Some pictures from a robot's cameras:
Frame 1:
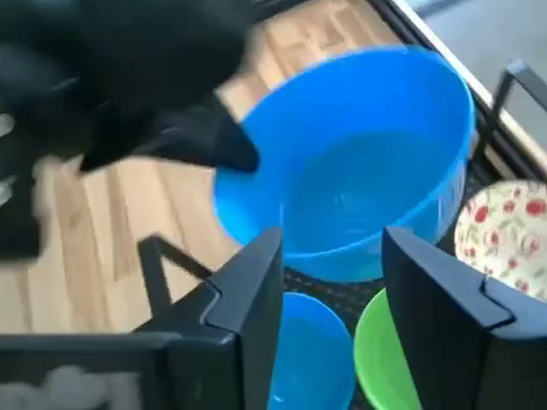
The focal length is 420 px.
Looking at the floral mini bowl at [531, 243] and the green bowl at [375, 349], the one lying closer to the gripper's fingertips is the green bowl.
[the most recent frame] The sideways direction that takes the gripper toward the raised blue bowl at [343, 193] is right.
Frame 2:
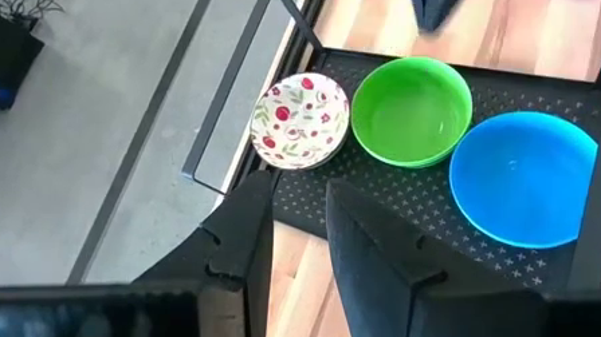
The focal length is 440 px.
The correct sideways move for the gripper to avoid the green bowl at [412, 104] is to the left.
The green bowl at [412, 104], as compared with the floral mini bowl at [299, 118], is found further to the right in the image.
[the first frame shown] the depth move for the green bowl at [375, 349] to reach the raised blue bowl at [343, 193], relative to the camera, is closer
